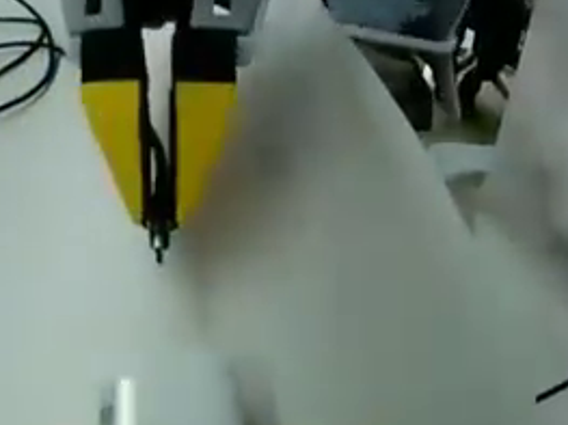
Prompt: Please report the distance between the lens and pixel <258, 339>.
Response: 15.4 centimeters

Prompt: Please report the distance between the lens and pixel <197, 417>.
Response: 9.9 centimeters

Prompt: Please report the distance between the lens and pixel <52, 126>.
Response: 23.9 centimeters

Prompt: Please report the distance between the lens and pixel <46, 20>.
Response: 36.7 centimeters

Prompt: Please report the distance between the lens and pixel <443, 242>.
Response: 19.4 centimeters

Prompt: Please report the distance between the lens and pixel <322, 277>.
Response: 17.5 centimeters

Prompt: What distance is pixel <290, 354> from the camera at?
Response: 15.1 centimeters

